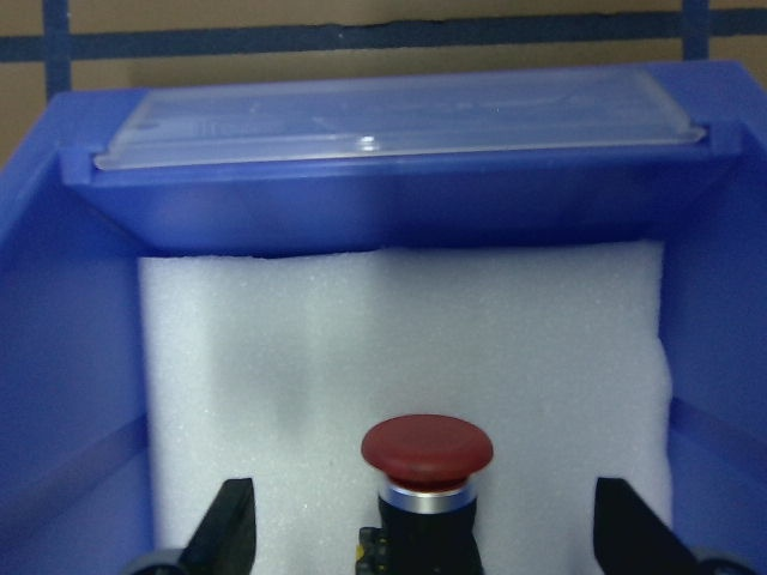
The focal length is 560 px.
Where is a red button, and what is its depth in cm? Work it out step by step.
Position in the image: (424, 452)
Opposite edges: (362, 452), (491, 452)
Size in the image = 491 - 362 = 129 px
True size: about 3.7 cm
Depth = focal length * true size / size in the image = 560 * 3.7 / 129 = 16.1 cm
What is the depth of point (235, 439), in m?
0.184
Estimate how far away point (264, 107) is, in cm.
15.6
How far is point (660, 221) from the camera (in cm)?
17.2
